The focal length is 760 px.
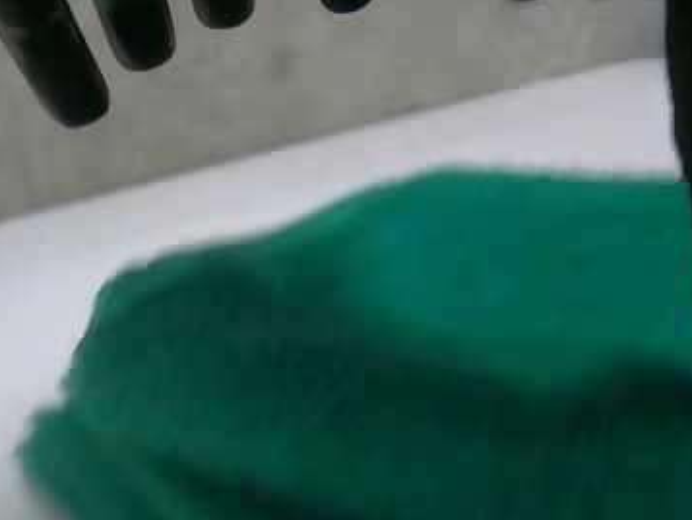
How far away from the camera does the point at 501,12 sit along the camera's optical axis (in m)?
0.759

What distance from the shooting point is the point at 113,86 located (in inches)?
23.17

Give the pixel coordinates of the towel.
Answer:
(520,468)

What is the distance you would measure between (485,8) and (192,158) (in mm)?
330

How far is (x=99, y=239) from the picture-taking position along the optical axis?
1.662ft

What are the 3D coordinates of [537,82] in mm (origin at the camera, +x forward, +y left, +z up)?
(799, -202, 186)

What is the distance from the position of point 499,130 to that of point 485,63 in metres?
0.133

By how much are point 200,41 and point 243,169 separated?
0.106m

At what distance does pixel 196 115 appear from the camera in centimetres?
62.6

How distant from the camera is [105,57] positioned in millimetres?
581

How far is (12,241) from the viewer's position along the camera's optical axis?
52.5cm

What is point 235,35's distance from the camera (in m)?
0.625

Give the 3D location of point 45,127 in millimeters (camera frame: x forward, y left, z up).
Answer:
(570, 222, 98)

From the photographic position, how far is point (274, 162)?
635 millimetres
